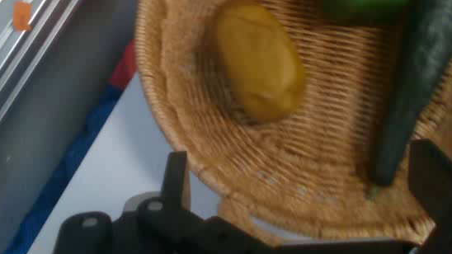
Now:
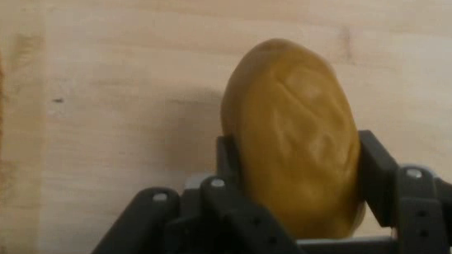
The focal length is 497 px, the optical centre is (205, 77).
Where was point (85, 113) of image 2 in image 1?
out of view
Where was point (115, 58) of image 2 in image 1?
out of view
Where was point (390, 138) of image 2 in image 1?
out of view
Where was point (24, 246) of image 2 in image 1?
out of view
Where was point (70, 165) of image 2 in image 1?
out of view
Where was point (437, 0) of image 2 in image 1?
out of view
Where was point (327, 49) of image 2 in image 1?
out of view
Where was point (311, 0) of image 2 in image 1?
out of view
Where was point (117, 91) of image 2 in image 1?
out of view
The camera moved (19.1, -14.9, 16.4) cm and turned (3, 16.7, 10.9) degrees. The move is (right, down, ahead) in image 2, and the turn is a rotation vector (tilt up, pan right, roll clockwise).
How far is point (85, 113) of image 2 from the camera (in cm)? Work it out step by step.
In image 1: out of view, so can't triangulate
Estimated depth ≈ 26.8 cm
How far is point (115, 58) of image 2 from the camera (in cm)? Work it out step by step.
In image 1: out of view, so can't triangulate
Estimated depth ≈ 28.0 cm
